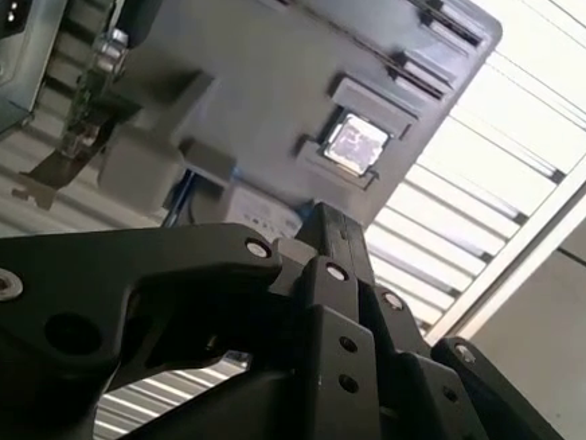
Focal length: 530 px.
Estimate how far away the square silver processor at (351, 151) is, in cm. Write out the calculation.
Physical size ≈ 3.4 cm
Edge pixels: (342, 168), (367, 122)
Apparent size = √((367 - 342)² + (168 - 122)²) = 52 px
Distance from the camera = focal length × physical size / apparent size = 530 × 3.4 / 52 = 34.7 cm
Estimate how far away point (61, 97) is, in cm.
35.0
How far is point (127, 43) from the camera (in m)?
0.263
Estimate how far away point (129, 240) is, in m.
0.093
